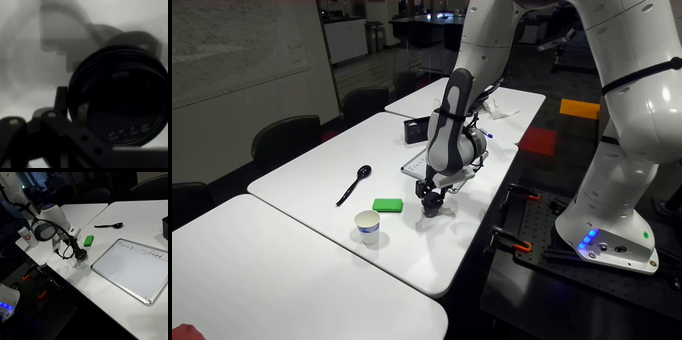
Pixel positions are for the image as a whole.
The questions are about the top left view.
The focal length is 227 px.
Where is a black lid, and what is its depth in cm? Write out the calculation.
Position in the image: (120, 108)
Opposite edges: (69, 93), (166, 96)
Apparent size = √((166 - 69)² + (96 - 93)²) = 97 px
True size ≈ 6.6 cm
Depth = focal length × true size / apparent size = 227 × 6.6 / 97 = 15.4 cm
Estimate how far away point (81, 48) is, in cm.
18.8
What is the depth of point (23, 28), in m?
0.179
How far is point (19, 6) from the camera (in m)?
0.172
